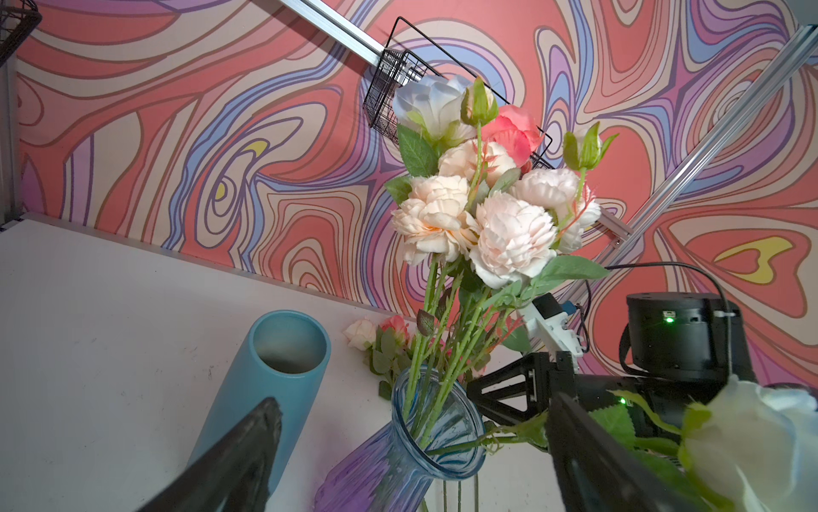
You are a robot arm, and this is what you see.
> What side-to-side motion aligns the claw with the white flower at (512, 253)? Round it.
0.07 metres to the right
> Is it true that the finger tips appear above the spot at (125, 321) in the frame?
no
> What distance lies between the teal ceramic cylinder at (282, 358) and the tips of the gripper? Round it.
0.24 metres
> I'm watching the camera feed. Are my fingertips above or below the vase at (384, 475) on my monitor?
above
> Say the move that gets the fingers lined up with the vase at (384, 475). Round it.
0.02 metres to the left / 0.21 metres down
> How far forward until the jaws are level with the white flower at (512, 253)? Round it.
0.11 metres
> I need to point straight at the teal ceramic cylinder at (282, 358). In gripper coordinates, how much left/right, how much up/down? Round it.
0.13 metres to the left / 0.13 metres down
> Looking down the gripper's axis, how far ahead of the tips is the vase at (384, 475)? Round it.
0.09 metres
